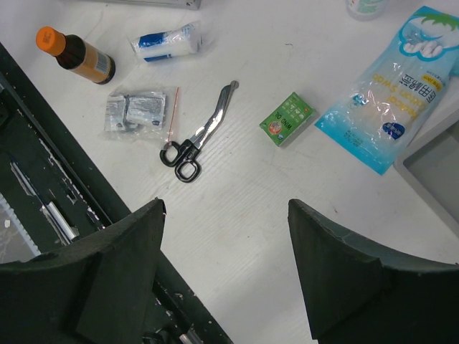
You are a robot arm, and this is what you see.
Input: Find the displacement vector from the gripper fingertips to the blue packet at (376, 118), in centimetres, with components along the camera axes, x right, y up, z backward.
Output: (16.5, 7.7, -15.8)
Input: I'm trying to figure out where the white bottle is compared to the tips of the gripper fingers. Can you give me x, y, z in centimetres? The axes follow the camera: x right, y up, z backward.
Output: (14.9, 19.6, -15.6)
